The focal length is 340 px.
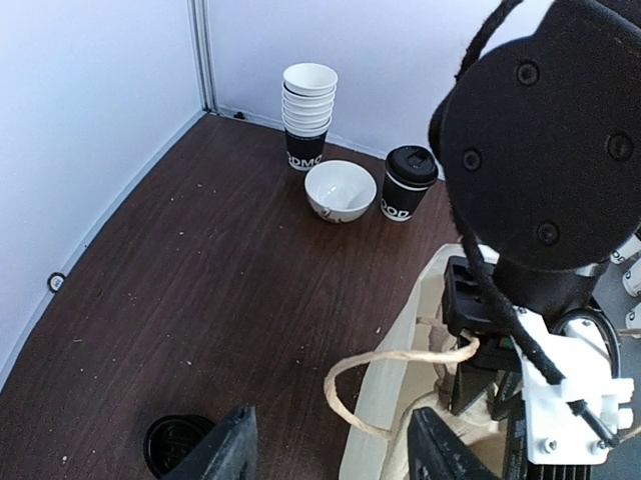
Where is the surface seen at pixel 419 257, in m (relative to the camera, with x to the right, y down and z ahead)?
(0.151, 0.012, 0.557)

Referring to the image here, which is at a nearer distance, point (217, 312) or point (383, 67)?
point (217, 312)

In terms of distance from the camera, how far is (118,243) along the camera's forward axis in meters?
0.51

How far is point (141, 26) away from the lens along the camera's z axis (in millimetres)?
458

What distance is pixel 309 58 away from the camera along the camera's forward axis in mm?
614

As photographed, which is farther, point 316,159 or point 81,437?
point 316,159

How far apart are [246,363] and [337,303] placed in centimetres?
15.8

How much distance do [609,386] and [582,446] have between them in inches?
1.03

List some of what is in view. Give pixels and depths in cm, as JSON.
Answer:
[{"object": "black round lid", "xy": [176, 446], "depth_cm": 31.8}]

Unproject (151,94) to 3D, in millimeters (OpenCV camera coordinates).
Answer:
(-362, -318, 572)

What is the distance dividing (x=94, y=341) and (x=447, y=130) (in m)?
0.54

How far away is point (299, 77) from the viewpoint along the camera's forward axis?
50.9 cm

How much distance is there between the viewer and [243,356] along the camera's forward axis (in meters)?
0.44

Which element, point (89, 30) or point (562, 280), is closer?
point (562, 280)

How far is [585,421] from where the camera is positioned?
0.297ft

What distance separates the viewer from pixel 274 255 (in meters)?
0.53

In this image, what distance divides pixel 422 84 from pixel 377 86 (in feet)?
0.30

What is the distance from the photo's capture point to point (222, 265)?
0.51 m
